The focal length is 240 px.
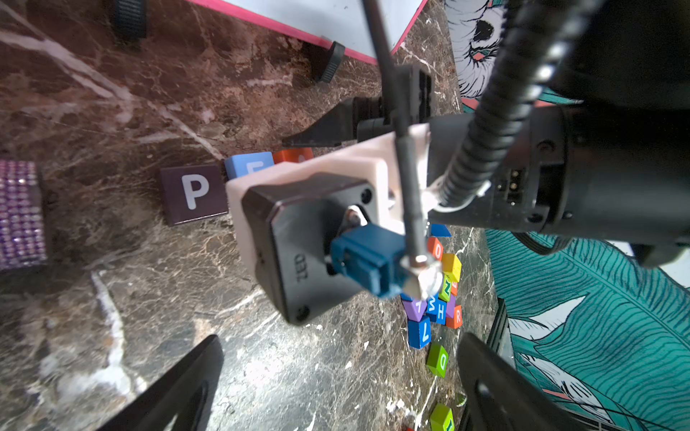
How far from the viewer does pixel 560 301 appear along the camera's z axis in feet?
1.841

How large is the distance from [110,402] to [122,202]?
0.295 feet

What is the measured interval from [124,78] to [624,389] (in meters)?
0.950

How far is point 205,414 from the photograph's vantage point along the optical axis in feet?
0.269

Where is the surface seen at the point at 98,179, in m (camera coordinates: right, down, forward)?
(-0.117, -0.014, 0.117)

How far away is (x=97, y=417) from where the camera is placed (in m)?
0.111

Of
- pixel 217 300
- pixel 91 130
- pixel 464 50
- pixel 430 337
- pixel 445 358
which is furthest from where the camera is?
pixel 464 50

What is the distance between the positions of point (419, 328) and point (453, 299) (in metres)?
0.109

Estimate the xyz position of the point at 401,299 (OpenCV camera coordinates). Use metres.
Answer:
(0.077, 0.103, 0.296)

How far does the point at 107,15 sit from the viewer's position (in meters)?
0.124

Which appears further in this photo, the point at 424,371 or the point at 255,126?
the point at 424,371

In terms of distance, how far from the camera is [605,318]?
51.5 centimetres

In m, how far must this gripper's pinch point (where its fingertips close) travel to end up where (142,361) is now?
0.107

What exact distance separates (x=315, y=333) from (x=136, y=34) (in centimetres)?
21.5

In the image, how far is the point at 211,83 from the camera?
0.518 ft

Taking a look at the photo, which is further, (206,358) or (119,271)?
(119,271)

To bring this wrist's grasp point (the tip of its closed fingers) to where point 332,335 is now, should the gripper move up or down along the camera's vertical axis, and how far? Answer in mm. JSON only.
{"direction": "down", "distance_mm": 55}

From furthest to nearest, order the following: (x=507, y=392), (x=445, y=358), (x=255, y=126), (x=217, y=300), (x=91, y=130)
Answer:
(x=445, y=358), (x=255, y=126), (x=217, y=300), (x=91, y=130), (x=507, y=392)

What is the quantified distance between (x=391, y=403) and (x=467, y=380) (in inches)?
8.93

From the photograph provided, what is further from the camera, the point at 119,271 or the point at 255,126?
the point at 255,126

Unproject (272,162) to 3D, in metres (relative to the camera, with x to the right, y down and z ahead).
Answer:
(-0.046, -0.031, 0.169)

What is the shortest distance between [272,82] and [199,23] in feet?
0.179

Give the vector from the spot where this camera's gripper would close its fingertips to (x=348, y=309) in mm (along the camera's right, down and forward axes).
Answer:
(9, 40, 137)

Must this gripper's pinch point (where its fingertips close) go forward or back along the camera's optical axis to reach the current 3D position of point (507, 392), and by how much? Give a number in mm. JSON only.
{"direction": "back", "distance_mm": 26}

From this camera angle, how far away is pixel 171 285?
13.5 cm

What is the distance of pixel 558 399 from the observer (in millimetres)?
627

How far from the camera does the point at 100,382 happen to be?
0.113 metres
